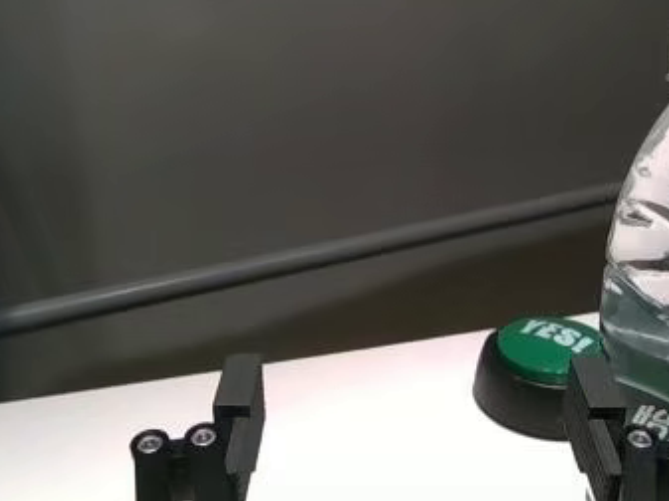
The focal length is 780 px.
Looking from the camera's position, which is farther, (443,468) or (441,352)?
(441,352)

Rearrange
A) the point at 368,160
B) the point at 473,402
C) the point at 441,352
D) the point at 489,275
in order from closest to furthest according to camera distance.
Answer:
the point at 473,402
the point at 441,352
the point at 368,160
the point at 489,275

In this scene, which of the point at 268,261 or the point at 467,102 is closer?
the point at 268,261

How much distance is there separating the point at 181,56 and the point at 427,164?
351 mm

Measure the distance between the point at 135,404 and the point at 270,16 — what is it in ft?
1.754

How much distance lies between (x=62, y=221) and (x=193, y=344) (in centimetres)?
22.9

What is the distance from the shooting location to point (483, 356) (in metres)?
0.442

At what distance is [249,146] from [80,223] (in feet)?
0.674

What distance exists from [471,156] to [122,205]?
455 millimetres

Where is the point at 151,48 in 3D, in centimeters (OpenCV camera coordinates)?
(-19.7, -21.7, 83.0)

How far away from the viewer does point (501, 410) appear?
42.7cm

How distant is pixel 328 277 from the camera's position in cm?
102.7

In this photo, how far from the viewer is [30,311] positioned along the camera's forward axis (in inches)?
26.92

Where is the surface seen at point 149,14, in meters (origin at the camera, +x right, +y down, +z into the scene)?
(-0.197, -0.251, 0.817)

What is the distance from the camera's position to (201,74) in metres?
0.860

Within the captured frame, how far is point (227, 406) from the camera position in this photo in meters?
0.159

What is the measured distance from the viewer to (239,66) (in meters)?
0.873

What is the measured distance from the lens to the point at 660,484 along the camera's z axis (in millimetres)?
140

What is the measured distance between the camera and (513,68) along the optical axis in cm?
101.1

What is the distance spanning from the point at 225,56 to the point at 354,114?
177 millimetres

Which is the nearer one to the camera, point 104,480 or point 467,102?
point 104,480

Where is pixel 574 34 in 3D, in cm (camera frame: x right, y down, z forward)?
(33.1, -29.6, 103.1)

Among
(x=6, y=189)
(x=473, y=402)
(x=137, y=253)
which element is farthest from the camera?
(x=137, y=253)
